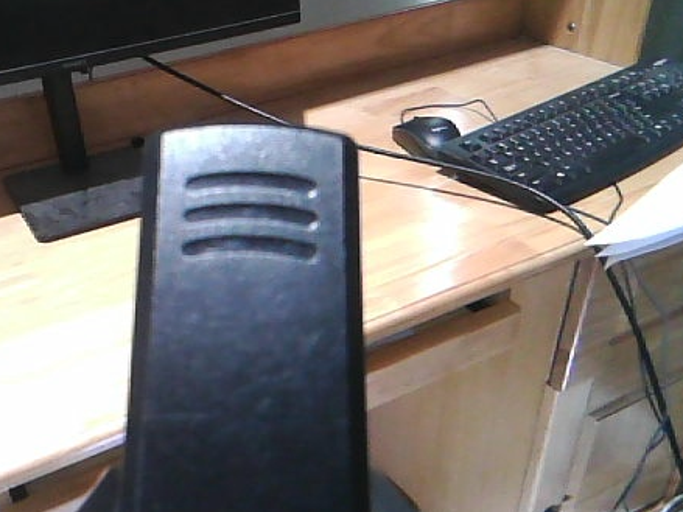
13 centimetres wide hole, the mouse pass or not
(yes/no)
Answer:
Yes.
Tell me how far into the scene the mouse sits, measured from the camera.
Answer:
91.2 centimetres, roughly.
